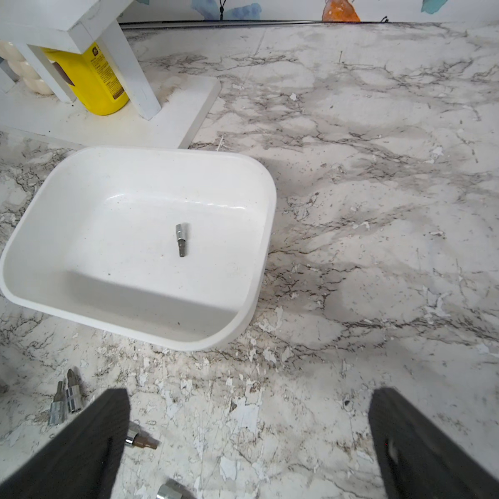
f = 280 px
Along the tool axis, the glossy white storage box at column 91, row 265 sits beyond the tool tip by 206mm.
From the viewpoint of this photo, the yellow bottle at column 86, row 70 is 328mm away.
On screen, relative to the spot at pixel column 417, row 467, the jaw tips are higher.
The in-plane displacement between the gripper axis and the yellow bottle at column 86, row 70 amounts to 186mm to the left and 115mm up.
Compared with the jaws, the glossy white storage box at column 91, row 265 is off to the left.
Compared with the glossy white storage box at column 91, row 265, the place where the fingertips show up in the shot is lower.
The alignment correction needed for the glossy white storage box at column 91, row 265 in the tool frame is 169mm to the left and 68mm down.
